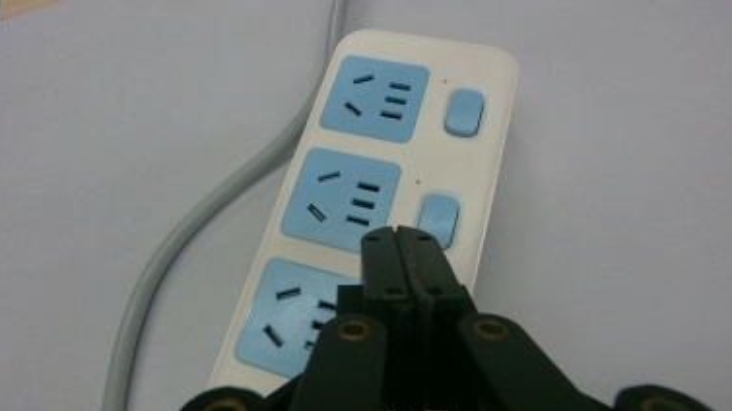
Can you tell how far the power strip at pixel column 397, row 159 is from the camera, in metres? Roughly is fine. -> 0.15 metres
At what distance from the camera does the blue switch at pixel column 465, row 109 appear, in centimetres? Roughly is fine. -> 15 centimetres
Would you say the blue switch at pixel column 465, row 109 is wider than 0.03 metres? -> no
